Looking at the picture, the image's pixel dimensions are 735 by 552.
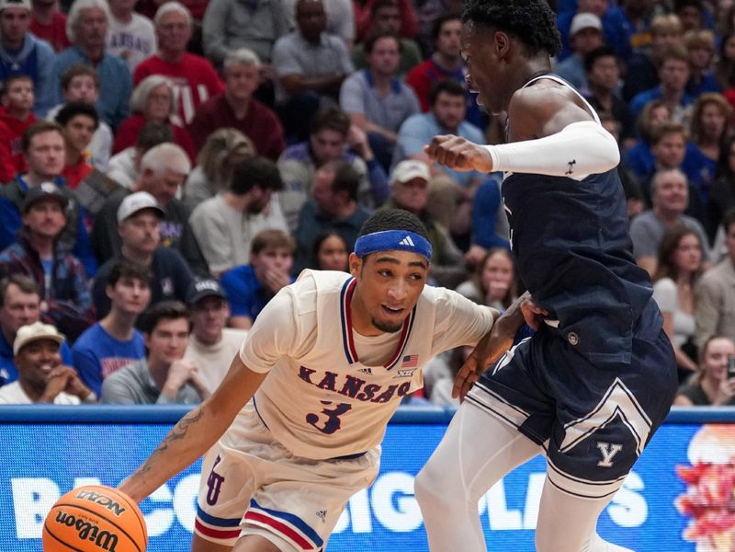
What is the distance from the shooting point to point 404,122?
58.3 feet

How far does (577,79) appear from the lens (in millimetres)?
20138

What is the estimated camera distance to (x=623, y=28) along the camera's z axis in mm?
22383

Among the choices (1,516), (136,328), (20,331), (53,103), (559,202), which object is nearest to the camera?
(559,202)

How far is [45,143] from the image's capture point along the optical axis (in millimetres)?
14015

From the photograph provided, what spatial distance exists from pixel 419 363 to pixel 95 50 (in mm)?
10000

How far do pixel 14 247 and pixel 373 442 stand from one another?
219 inches

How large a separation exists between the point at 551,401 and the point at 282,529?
105 cm

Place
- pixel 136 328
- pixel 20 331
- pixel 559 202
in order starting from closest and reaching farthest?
pixel 559 202 < pixel 20 331 < pixel 136 328

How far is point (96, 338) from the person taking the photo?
498 inches

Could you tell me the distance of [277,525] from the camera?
304 inches

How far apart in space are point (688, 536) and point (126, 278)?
13.1ft

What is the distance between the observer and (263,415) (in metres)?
8.09

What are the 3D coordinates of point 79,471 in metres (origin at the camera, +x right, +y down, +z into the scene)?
(-1.19, 0.81, 9.38)

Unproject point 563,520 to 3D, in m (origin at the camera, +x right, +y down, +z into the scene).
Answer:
(0.62, 0.77, 7.19)

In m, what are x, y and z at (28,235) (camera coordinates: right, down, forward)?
(-1.99, -0.24, 13.33)

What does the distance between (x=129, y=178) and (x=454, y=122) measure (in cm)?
320

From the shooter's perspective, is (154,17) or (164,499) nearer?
(164,499)

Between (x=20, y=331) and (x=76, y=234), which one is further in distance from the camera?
(x=76, y=234)

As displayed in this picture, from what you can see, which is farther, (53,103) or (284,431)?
(53,103)

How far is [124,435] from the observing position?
9.59m

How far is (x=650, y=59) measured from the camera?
21.4 m

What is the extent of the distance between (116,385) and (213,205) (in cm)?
334
